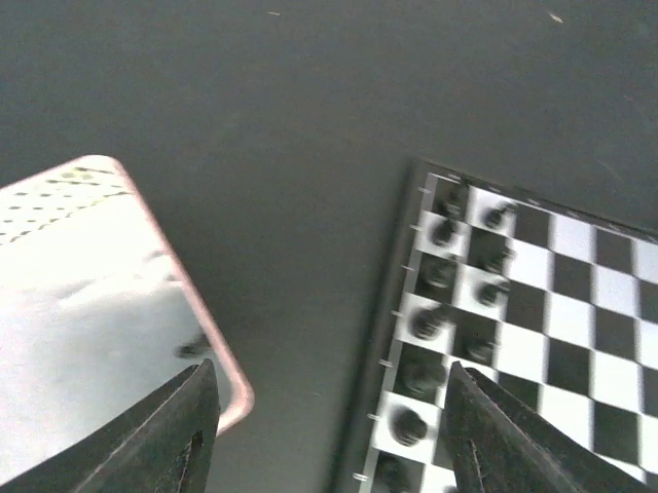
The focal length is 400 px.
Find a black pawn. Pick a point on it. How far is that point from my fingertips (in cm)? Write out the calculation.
Where the fingertips would meet: at (333, 388), depth ≈ 9.6 cm
Black pawn: at (409, 428), depth ≈ 22.6 cm
Forward = object depth - fingertip depth = 22.6 - 9.6 = 13.0 cm
Right of the fingertips ≈ 4.4 cm
Down from the fingertips ≈ 6.8 cm
Distance = √(forward² + right² + down²) = √(13.0² + 4.4² + 6.8²) = 15.3 cm
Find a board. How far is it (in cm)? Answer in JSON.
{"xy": [562, 333], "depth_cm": 26.2}
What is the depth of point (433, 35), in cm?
37.8
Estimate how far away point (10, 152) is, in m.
0.283
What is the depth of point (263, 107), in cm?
32.3
